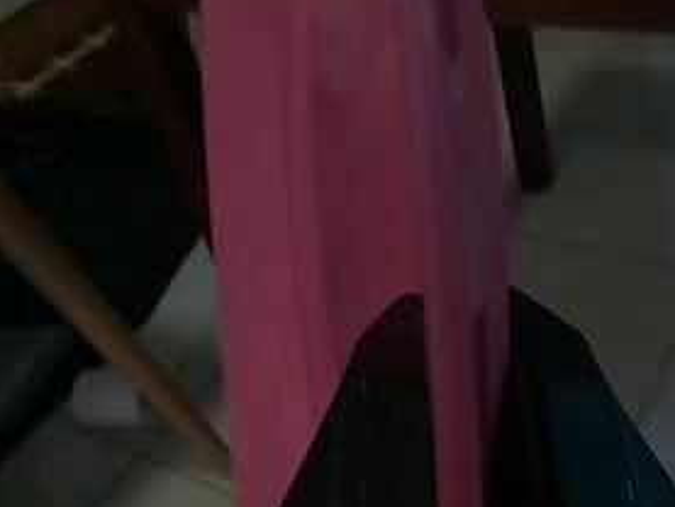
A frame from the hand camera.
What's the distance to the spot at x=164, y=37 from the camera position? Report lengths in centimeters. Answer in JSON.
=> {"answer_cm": 79.9}
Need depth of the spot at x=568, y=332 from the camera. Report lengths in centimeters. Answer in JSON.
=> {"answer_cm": 8.8}
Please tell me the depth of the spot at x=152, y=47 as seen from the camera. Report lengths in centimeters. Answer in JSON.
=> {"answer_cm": 79.7}
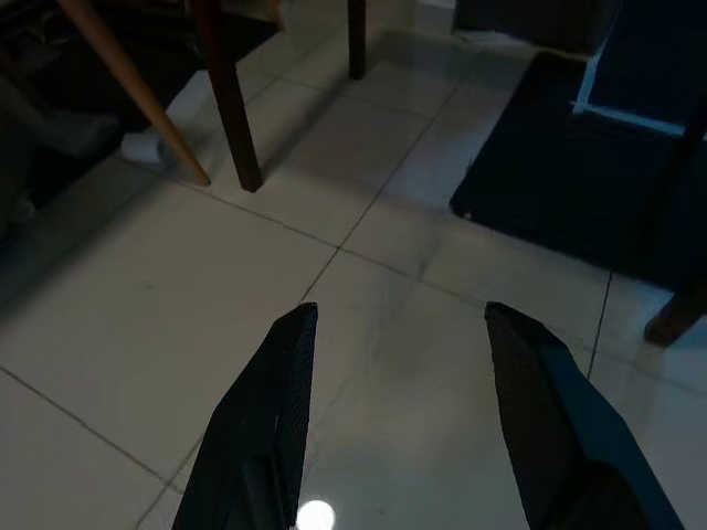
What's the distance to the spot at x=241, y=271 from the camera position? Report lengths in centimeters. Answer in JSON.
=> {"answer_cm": 92.3}
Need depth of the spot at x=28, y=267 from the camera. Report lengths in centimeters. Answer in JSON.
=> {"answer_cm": 93.6}
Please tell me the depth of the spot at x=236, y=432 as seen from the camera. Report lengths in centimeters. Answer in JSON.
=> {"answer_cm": 6.9}
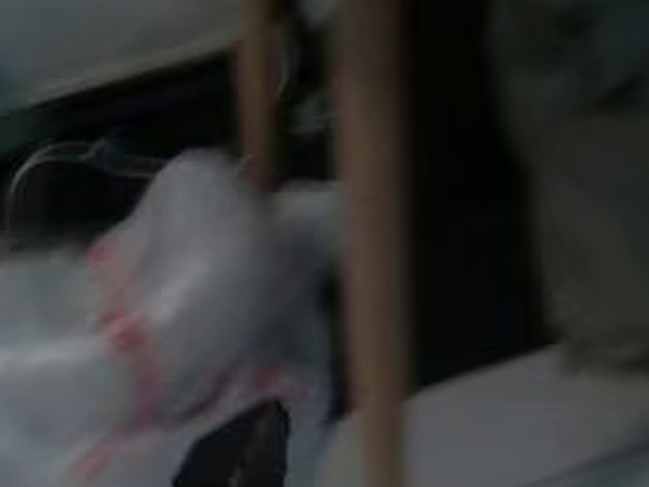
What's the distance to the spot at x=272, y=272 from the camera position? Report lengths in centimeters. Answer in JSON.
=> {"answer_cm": 102.8}
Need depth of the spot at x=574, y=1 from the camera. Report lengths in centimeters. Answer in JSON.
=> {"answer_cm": 89.2}
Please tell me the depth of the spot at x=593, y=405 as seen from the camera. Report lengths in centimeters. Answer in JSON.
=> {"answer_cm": 101.1}
